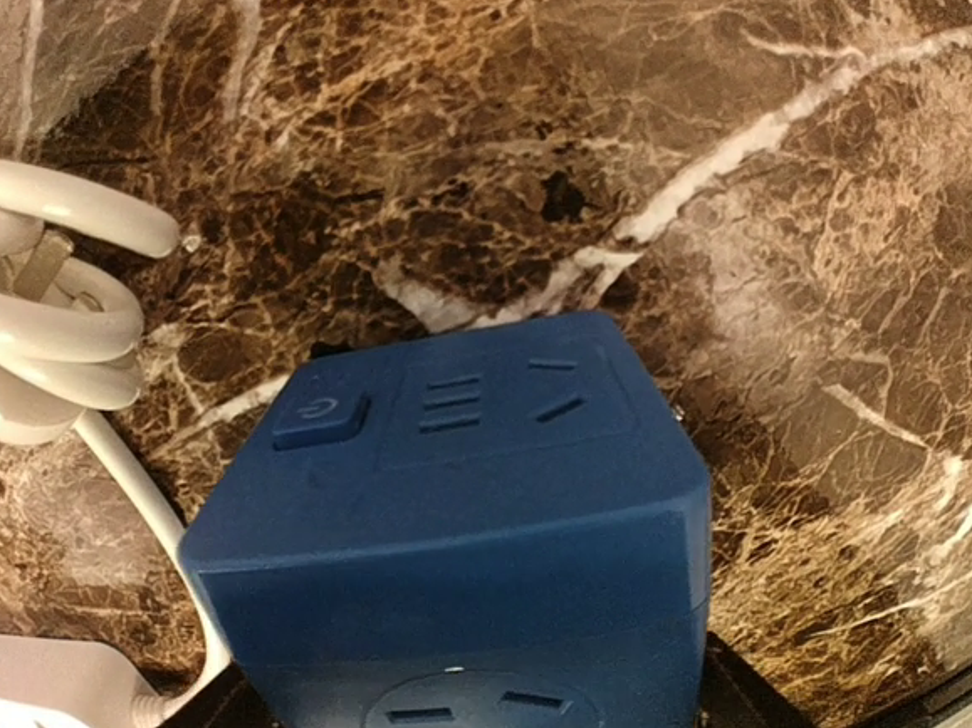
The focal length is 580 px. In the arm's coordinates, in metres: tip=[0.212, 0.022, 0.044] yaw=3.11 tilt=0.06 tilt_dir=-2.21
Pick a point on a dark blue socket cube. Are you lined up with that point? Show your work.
Dark blue socket cube: pixel (447, 557)
Where the gripper would land: (486, 543)
Gap right in the picture ≈ -0.004 m
Gap up in the picture ≈ 0.046 m (measured parallel to the ground, though from here the point appears below the landing spot)
Picture right, in the arm's axes = (cos(yaw), sin(yaw)) = (cos(3.11), sin(3.11)) = (-1.000, 0.032)
Picture up, in the arm's axes = (-sin(yaw), cos(yaw)) = (-0.032, -1.000)
Move = gap right × picture right + gap up × picture up = -0.004 × (-1.000, 0.032) + 0.046 × (-0.032, -1.000) = (0.003, -0.046) m
Target = tip + move = (0.212, 0.022) + (0.003, -0.046) = (0.215, -0.024) m
Length of the move = √(0.003² + (-0.046)²) = 0.046 m
Lined up (within 0.02 m)? 0.046 ≥ 0.02, so no
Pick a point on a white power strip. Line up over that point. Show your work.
White power strip: pixel (52, 703)
Where the gripper would land: (486, 543)
Gap right in the picture ≈ -0.134 m
Gap up in the picture ≈ -0.055 m
Picture right, in the arm's axes = (cos(yaw), sin(yaw)) = (cos(3.11), sin(3.11)) = (-1.000, 0.032)
Picture up, in the arm's axes = (-sin(yaw), cos(yaw)) = (-0.032, -1.000)
Move = gap right × picture right + gap up × picture up = -0.134 × (-1.000, 0.032) + (-0.055) × (-0.032, -1.000) = (0.136, 0.051) m
Target = tip + move = (0.212, 0.022) + (0.136, 0.051) = (0.348, 0.073) m
Length of the move = √(0.136² + 0.051²) = 0.145 m
Lined up before moving (within 0.02 m)? 0.145 ≥ 0.02, so no
